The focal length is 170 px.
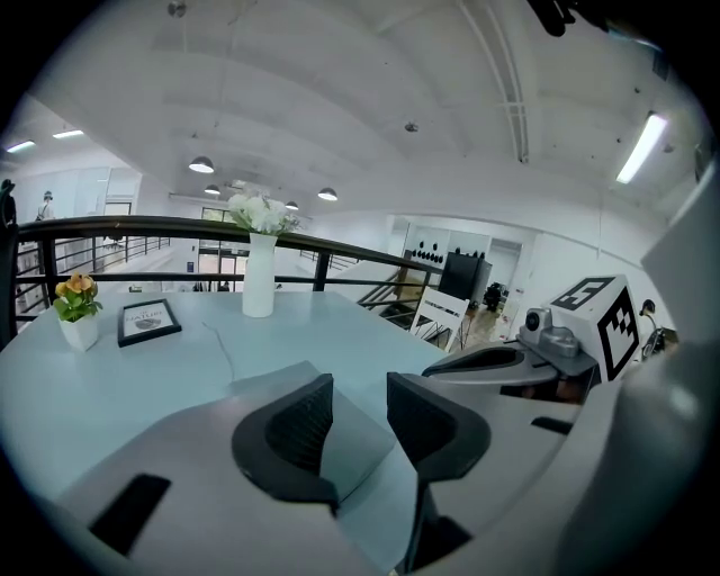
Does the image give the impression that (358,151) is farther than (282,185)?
No

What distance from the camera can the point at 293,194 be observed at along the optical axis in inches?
219.19

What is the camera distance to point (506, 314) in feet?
9.62

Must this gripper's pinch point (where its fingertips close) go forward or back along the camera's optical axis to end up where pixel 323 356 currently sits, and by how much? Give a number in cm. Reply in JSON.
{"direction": "forward", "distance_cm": 25.7}

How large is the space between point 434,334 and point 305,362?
2447mm

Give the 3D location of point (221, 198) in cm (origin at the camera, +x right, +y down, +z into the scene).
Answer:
(-492.0, -322.0, 458.2)

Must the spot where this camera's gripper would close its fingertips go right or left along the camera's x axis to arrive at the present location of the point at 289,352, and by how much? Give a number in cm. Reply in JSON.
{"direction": "left", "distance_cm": 16.3}

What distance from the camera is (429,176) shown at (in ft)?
10.97

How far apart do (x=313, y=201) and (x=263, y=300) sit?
629.4cm

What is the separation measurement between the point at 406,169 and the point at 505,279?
4.30m

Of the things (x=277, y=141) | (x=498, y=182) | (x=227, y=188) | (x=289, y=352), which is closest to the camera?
(x=289, y=352)

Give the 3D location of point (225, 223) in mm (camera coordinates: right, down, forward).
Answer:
(-553, -272, 564)

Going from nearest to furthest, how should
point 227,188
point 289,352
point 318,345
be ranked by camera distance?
point 289,352, point 318,345, point 227,188

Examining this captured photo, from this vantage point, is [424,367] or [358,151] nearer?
[424,367]

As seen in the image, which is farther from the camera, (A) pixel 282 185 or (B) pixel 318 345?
(A) pixel 282 185

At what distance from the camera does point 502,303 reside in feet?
14.83

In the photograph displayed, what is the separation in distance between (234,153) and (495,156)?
6.13m

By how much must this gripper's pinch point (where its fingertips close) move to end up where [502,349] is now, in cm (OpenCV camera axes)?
(12.6, 0.3, 1.8)

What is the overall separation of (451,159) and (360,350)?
14.354 ft

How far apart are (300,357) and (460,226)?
5250 millimetres

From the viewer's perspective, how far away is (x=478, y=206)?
2761 mm

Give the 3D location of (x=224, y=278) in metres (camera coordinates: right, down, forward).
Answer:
(-0.604, -0.049, 0.638)

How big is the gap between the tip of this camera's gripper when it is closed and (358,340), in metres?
0.38

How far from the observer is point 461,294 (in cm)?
152.4

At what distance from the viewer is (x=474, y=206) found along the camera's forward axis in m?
2.82

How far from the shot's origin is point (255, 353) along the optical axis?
0.31 meters

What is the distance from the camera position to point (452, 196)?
3084 millimetres
